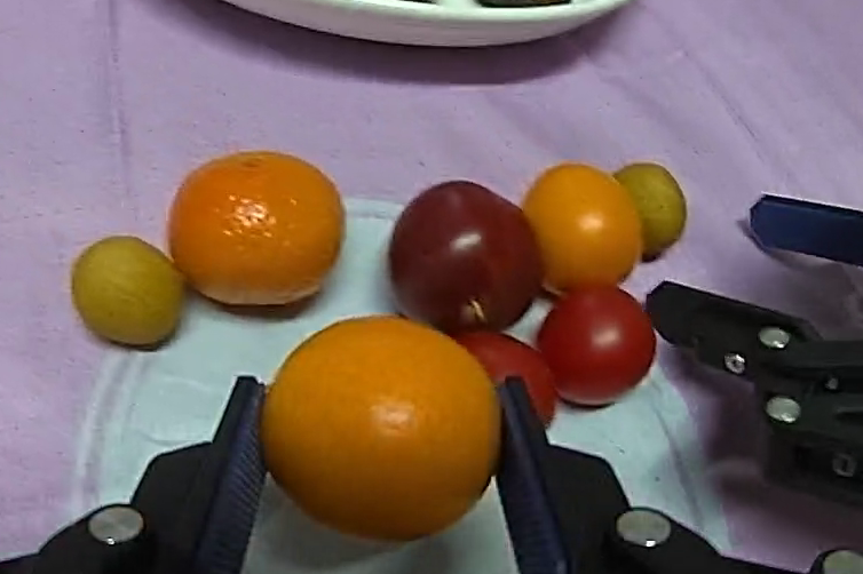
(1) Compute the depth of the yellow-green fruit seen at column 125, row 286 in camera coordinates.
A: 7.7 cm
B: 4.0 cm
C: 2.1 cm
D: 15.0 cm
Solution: D
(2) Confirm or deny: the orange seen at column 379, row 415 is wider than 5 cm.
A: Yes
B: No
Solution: B
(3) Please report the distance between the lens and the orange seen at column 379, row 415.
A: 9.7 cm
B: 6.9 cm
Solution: A
